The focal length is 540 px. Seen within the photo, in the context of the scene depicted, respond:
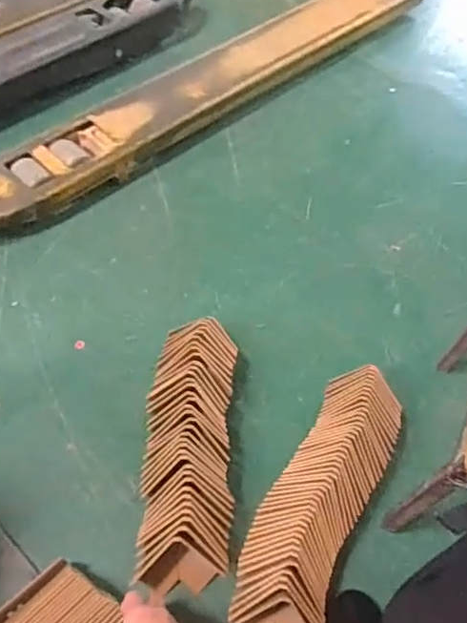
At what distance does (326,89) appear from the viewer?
4.591 feet

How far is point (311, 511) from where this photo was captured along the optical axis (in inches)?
26.86

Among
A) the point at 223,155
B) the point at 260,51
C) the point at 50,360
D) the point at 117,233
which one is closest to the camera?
the point at 50,360

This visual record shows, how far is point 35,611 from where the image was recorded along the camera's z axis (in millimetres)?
639

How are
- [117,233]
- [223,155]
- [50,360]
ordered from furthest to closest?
[223,155] → [117,233] → [50,360]

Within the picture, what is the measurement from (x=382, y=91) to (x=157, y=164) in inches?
24.21

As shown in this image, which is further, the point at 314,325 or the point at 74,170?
the point at 74,170

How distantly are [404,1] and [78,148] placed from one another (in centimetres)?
103.2

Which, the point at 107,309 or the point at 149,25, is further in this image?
the point at 149,25

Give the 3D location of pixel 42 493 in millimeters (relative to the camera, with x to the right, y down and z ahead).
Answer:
(-278, 266, 782)

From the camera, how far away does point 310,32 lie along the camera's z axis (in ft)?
4.592

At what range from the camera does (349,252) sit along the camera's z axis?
3.439ft

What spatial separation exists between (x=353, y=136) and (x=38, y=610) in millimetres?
1127

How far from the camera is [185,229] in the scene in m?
1.099

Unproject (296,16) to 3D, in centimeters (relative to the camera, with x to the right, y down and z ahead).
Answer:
(16.9, -77.1, 147.9)

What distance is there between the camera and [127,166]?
1.138 meters

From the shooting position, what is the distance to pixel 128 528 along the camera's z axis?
74.8 centimetres

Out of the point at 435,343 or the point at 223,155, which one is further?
the point at 223,155

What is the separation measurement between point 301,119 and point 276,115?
61 millimetres

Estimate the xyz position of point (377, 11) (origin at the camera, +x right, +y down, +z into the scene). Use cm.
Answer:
(38.3, -78.7, 147.6)

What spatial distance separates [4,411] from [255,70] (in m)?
0.935

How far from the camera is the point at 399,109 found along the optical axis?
1347 millimetres

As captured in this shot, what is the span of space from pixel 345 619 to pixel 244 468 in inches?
9.64
